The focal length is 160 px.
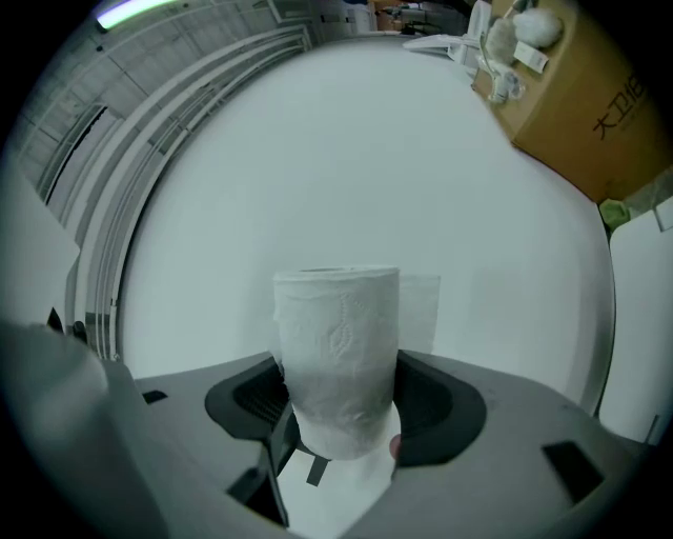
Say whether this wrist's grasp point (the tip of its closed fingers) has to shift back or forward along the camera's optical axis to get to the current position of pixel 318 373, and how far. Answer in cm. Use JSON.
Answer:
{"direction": "back", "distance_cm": 2.9}

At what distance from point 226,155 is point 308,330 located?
0.774 metres

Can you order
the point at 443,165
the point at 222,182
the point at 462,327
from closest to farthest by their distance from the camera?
1. the point at 462,327
2. the point at 443,165
3. the point at 222,182

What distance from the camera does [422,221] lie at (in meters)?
0.292

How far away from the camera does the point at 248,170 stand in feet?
1.396

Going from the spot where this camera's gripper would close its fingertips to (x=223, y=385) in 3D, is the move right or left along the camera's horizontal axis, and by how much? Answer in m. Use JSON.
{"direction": "left", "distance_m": 0.039}

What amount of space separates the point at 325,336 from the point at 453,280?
0.286 metres

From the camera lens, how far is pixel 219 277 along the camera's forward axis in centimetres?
34.9

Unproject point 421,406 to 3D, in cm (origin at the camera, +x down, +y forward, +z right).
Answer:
(7.3, 6.3, 4.4)

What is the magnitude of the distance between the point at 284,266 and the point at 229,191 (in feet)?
1.140

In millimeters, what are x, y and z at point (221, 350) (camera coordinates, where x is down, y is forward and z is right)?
(193, 306, -279)

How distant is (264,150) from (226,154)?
0.216 meters

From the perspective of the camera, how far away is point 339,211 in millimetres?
329

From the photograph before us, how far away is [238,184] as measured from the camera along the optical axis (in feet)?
1.362

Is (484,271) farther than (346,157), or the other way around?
(346,157)

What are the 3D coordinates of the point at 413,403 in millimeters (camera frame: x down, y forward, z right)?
(77, 70, 43)

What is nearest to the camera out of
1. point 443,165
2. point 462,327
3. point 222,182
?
point 462,327

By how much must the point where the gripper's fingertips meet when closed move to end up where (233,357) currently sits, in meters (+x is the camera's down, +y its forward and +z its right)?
(0.145, 0.187, -0.227)

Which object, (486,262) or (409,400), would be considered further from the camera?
(486,262)

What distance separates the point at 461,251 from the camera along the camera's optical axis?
0.265 m

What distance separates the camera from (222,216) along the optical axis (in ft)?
1.288

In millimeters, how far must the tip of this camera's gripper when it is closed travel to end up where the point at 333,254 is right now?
217

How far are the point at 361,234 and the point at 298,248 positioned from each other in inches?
5.25

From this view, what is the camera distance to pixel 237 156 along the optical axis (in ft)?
1.520

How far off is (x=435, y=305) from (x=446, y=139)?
0.476 meters

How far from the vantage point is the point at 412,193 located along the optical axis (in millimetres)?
310
